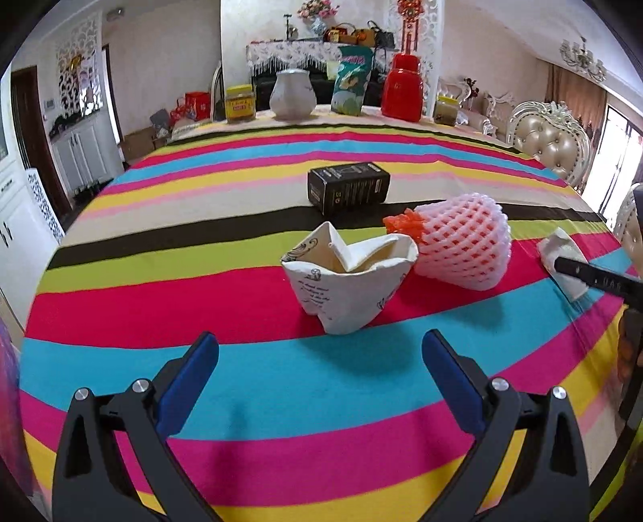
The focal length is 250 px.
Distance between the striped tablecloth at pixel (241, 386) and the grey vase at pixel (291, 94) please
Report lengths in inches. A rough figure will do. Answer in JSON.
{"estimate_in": 25}
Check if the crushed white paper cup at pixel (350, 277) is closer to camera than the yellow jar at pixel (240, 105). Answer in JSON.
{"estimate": true}
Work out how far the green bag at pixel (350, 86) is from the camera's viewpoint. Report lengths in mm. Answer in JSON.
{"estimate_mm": 586}
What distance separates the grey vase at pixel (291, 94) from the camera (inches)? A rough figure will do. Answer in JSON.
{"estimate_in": 20}
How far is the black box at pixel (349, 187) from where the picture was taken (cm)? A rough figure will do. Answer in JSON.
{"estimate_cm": 24}
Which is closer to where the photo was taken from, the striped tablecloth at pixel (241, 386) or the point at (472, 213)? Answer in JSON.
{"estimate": "striped tablecloth at pixel (241, 386)"}
